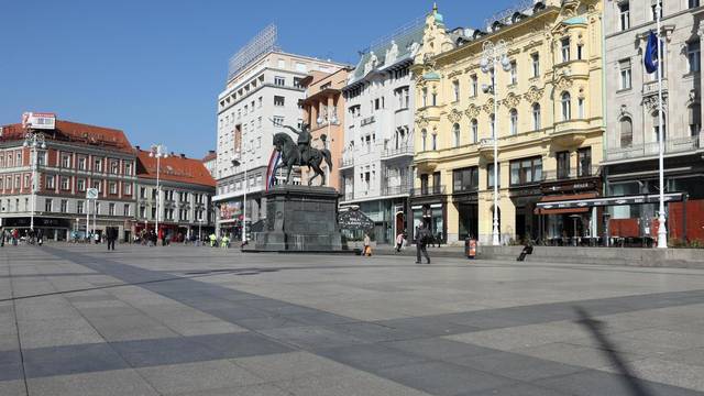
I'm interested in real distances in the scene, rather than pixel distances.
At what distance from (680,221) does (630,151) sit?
1084 cm

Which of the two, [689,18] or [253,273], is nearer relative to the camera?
[253,273]

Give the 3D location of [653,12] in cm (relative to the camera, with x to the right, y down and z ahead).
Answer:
(1952, -1198, 4125)

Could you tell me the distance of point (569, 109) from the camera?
46.1 meters

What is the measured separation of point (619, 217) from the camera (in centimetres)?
3962

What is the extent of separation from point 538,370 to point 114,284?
35.2 ft

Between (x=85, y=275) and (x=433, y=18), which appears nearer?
(x=85, y=275)

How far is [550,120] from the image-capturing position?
47.8 metres

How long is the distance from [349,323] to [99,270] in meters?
13.2

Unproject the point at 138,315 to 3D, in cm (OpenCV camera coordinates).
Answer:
(-300, 164, 895)

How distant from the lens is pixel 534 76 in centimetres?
4969

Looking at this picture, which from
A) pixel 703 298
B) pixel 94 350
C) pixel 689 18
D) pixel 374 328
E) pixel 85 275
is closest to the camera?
pixel 94 350

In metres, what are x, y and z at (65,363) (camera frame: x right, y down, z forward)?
(-2.63, 1.52, 5.85)

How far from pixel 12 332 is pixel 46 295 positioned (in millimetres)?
4393

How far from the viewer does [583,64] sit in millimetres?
45156

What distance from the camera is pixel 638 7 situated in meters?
42.1

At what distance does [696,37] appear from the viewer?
38844 millimetres

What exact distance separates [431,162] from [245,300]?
4908 centimetres

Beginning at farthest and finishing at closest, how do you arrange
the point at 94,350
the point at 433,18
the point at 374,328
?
the point at 433,18 → the point at 374,328 → the point at 94,350

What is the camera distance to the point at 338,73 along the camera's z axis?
257ft

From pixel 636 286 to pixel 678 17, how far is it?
32.0 meters

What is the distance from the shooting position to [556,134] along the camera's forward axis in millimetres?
45688
